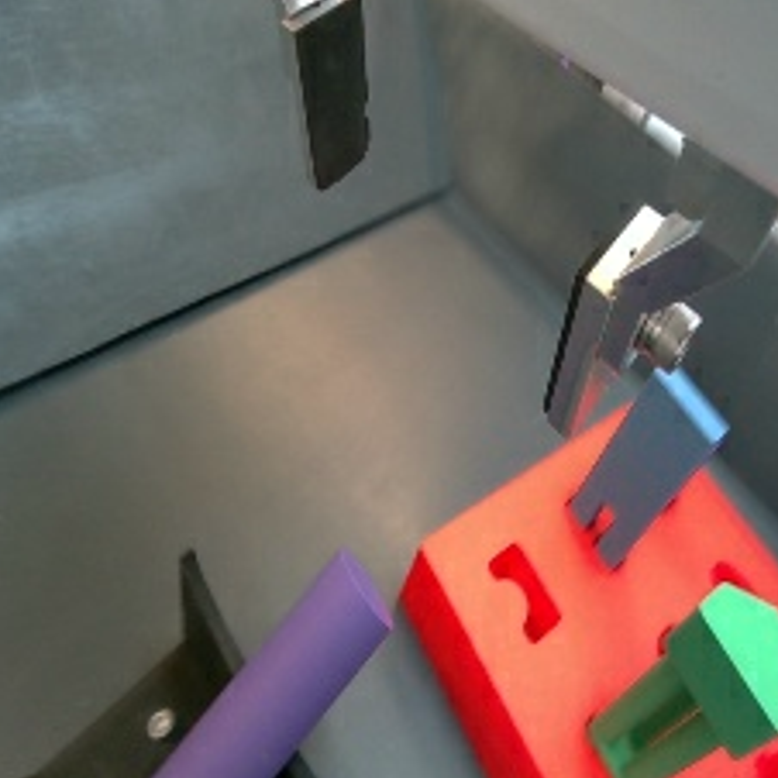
Input: How long is the blue block, as best you can tell?
Output: roughly 9.8cm
Input: The green peg or the blue block: which one is farther away from the camera?
Output: the blue block
